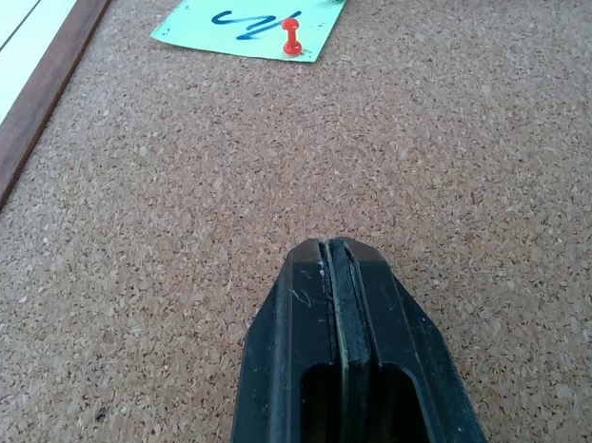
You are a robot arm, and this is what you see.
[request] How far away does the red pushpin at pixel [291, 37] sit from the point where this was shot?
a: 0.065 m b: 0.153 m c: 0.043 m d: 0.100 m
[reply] b
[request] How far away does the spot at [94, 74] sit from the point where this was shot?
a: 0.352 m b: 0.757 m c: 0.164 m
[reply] c
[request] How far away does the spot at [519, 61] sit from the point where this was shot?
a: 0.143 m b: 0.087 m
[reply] a
